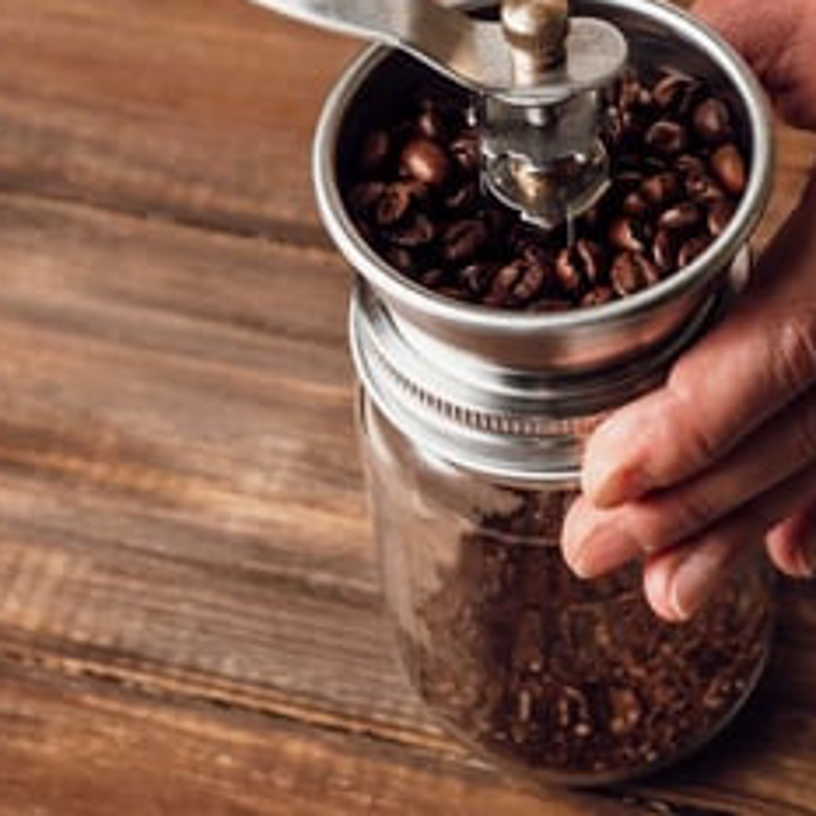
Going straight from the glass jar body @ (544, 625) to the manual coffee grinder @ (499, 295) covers 11.6 centimeters.
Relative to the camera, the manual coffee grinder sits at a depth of 58.8 centimeters.
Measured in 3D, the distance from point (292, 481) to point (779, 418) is 16.7 centimeters.
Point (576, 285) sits 59.0 centimeters from the camera.
